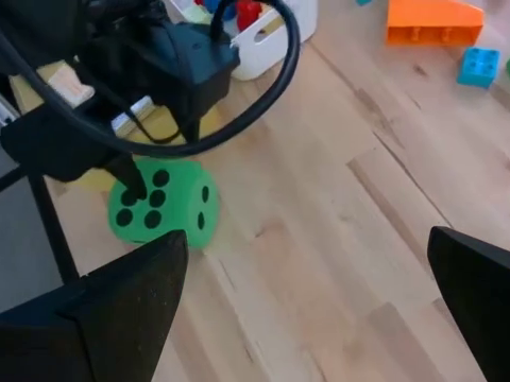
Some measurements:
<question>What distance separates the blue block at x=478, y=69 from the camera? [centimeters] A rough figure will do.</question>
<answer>roughly 34 cm</answer>
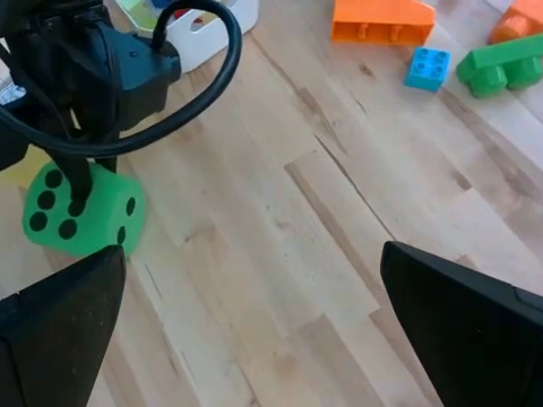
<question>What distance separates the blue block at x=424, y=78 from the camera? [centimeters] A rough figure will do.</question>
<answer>roughly 35 cm</answer>
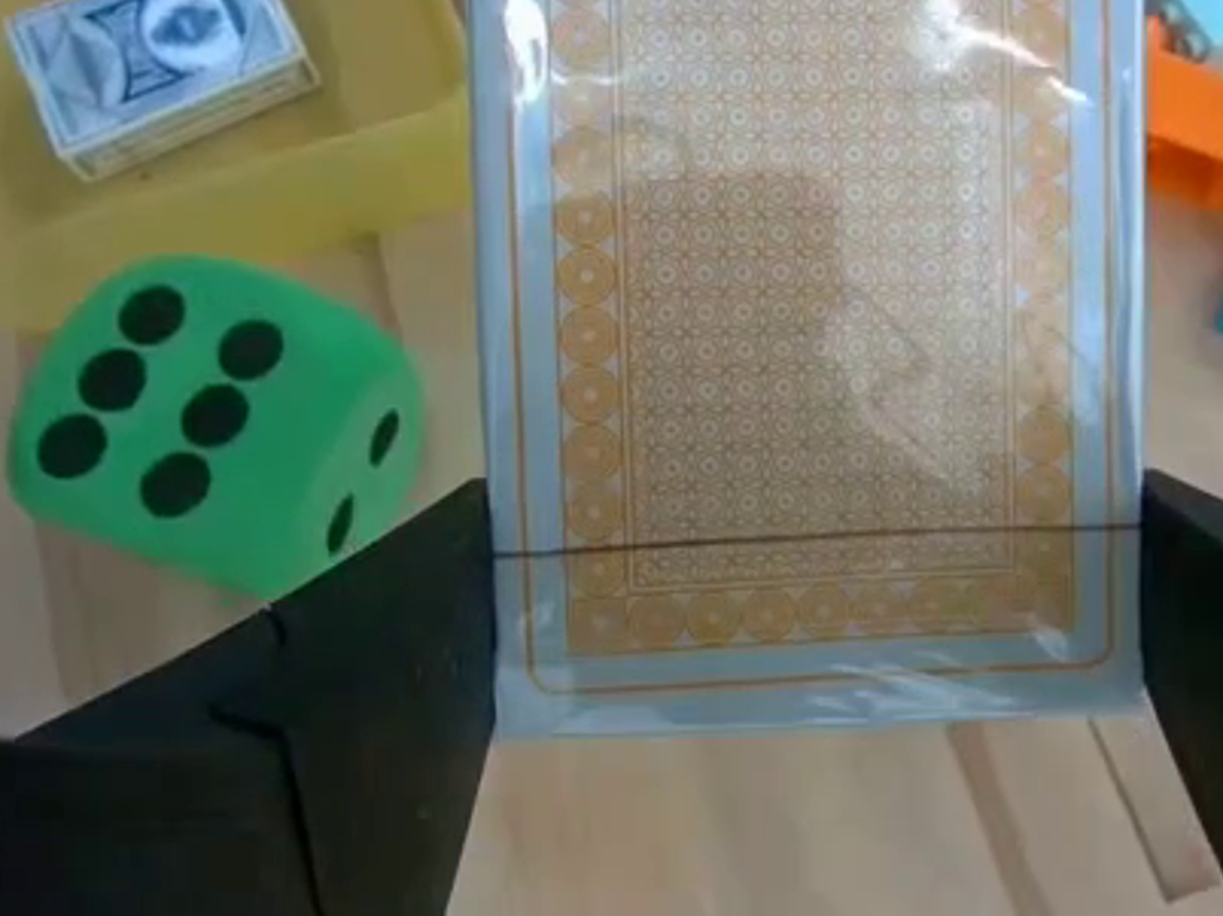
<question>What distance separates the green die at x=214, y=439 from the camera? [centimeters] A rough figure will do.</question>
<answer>roughly 25 cm</answer>
